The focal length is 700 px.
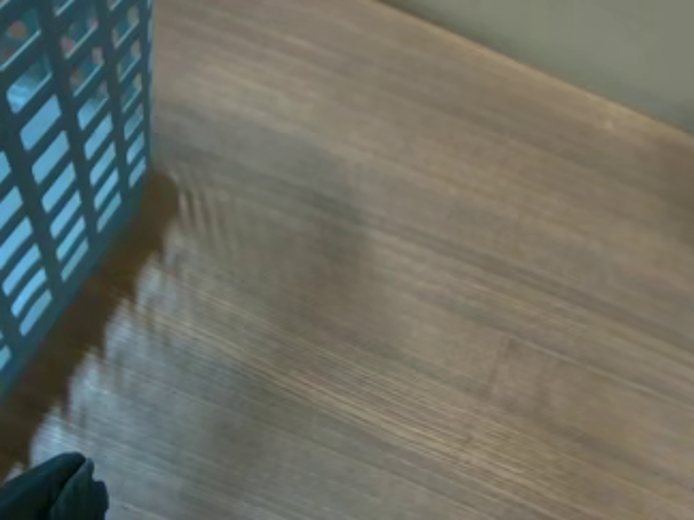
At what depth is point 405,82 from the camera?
0.595 m

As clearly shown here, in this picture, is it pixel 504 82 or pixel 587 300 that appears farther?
pixel 504 82

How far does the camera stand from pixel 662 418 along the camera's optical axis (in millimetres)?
441

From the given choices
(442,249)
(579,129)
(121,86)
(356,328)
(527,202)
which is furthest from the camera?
(579,129)

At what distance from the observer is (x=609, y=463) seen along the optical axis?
42.1 centimetres

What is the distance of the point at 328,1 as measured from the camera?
647 millimetres

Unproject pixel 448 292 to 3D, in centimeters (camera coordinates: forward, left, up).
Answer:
(48.2, -7.2, -2.2)

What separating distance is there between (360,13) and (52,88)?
1.276ft

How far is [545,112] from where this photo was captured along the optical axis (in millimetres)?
593

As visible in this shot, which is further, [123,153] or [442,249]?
[442,249]

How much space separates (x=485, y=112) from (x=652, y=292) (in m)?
0.207

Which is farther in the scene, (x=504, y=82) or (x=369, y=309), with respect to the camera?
(x=504, y=82)

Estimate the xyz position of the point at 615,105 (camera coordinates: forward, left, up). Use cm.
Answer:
(60.9, -24.8, 14.2)

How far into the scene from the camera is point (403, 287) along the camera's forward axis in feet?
1.578

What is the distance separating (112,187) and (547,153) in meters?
0.338

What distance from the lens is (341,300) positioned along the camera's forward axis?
0.470m

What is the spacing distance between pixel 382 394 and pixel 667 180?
0.321 meters

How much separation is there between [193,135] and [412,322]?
219 mm

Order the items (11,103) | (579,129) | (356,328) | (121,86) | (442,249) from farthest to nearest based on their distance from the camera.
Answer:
(579,129), (442,249), (356,328), (121,86), (11,103)

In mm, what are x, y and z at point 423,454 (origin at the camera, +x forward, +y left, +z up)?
(417, -47, -117)

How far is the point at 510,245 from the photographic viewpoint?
509 mm

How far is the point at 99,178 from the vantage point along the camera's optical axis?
1.299ft

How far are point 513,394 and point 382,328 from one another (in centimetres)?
9.6
